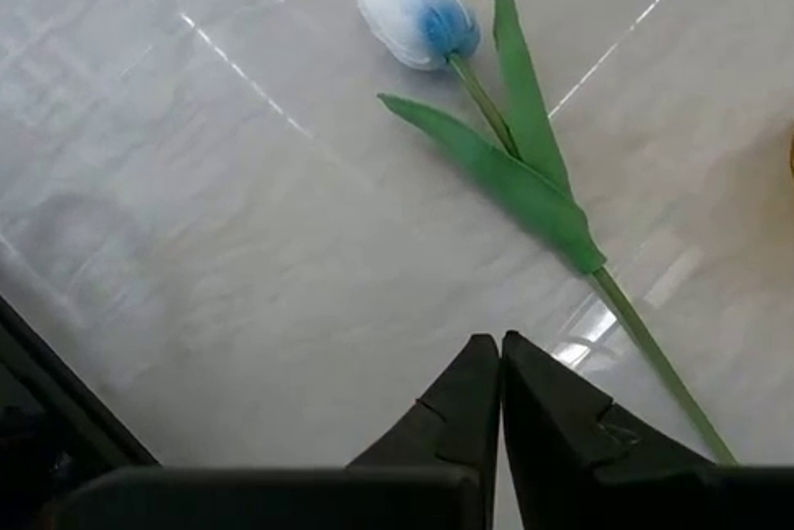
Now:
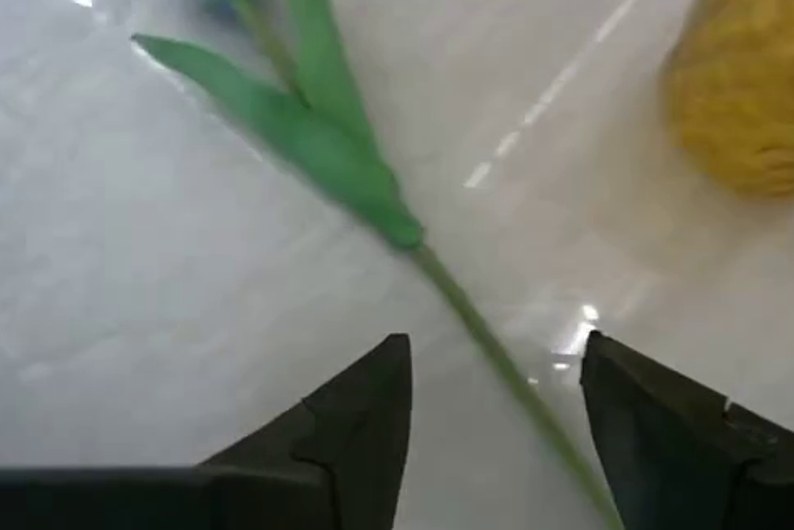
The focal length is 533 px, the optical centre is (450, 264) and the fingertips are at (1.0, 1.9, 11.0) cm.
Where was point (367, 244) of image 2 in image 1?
[556, 266]
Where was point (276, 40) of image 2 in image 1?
[490, 104]
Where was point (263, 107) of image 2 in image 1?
[483, 159]
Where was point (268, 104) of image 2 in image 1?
[487, 157]
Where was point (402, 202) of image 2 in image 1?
[590, 237]
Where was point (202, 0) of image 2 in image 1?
[431, 68]
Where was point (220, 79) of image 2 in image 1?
[450, 135]
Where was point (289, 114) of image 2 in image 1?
[506, 166]
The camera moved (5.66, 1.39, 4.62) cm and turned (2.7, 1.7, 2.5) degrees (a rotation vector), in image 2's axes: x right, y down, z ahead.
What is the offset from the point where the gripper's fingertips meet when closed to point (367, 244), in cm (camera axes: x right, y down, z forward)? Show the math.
Same point in image 1: (556, 266)
Lens distortion: small
Corrected for the turn = (556, 266) rotated by (-2.7, -1.7, -2.5) degrees = (540, 287)
Parallax in x = 540 - 367 = 173 px
Pixels from centre = 540 - 450 = 90 px
Depth = (focal length · move right - pixels from centre · move ahead) / parallax = (533 · 5.66 - 90 · 4.62) / 173 = (3016.78 - 415.8) / 173 = 2600.98 / 173 = 15.0 cm
Right of the camera = (x - centre x) · depth / focal length = (367 - 450) · 15.0 / 533 = -2.3 cm
Down from the camera = (y - centre y) · depth / focal length = (244 - 264) · 15.0 / 533 = -0.6 cm
From the fingertips = (right, down, depth) - fingertips = (-2.3, -0.6, 15.0) - (1.0, 1.9, 11.0) = (-3.3, -2.5, 4.0) cm
Between the fingers? no
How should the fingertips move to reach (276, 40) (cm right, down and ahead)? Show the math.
Same point in image 1: (490, 104)
Lens distortion: small
Corrected for the turn = (490, 104) rotated by (-2.7, -1.7, -2.5) degrees = (467, 130)
Parallax in x = 467 - 276 = 191 px
Pixels from centre = 467 - 450 = 17 px
Depth = (focal length · move right - pixels from centre · move ahead) / parallax = (533 · 5.66 - 17 · 4.62) / 191 = (3016.78 - 78.54) / 191 = 2938.24 / 191 = 15.4 cm
Right of the camera = (x - centre x) · depth / focal length = (276 - 450) · 15.4 / 533 = -5.0 cm
Down from the camera = (y - centre y) · depth / focal length = (40 - 264) · 15.4 / 533 = -6.5 cm
From the fingertips = (right, down, depth) - fingertips = (-5.0, -6.5, 15.4) - (1.0, 1.9, 11.0) = (-6.0, -8.4, 4.4) cm
Between the fingers? no
